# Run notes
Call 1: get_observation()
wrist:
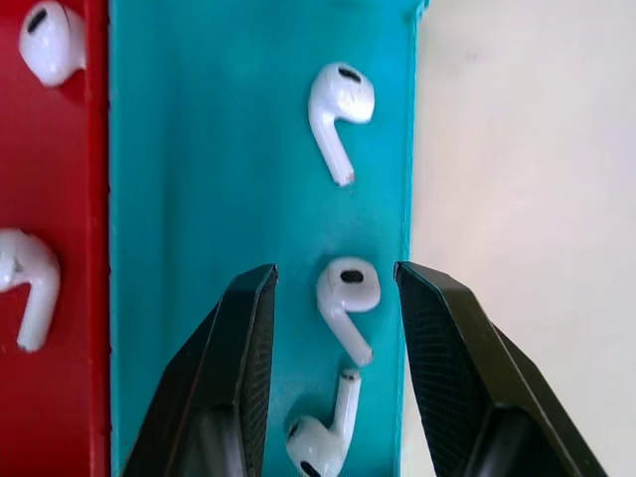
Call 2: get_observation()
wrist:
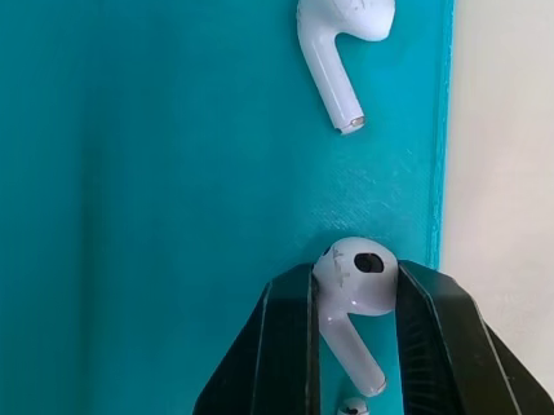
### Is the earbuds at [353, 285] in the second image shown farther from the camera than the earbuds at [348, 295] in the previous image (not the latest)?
no

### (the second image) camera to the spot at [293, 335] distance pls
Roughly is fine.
0.07 metres

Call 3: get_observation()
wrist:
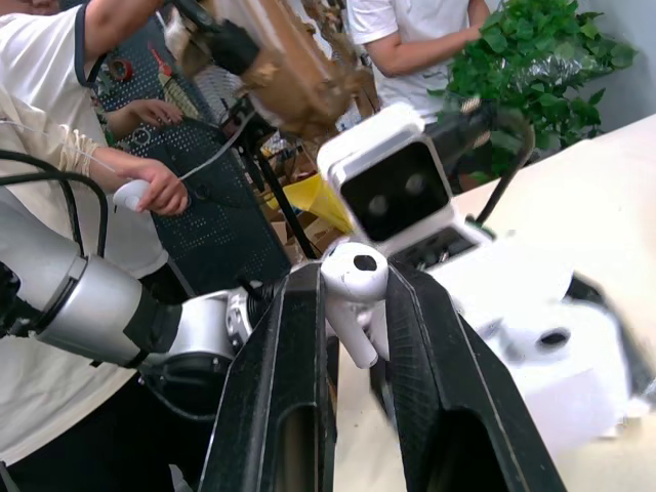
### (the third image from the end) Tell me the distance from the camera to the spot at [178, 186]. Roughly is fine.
0.12 metres

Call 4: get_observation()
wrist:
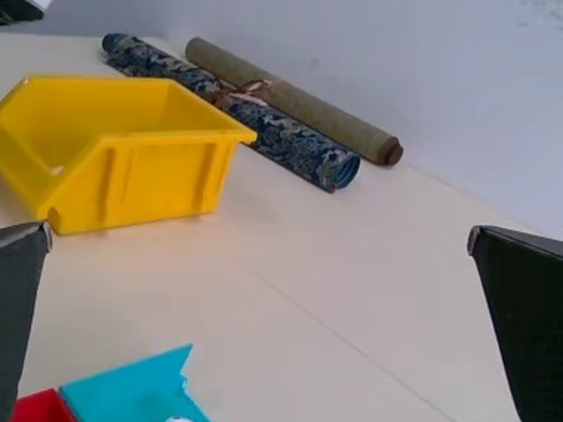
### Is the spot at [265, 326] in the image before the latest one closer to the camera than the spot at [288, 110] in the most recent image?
yes

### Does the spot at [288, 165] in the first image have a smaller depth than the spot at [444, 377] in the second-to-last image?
no

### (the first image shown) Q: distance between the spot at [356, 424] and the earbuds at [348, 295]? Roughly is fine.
0.04 metres

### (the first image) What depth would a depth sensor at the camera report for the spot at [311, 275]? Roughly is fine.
0.12 metres

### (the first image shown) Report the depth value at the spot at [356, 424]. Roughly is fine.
0.12 metres

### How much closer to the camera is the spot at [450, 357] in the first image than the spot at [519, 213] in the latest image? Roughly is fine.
0.71 metres

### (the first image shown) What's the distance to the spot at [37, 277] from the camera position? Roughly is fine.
0.11 metres

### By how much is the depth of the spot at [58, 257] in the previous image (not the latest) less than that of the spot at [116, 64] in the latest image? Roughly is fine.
0.55 metres

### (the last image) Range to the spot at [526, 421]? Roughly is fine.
0.09 metres

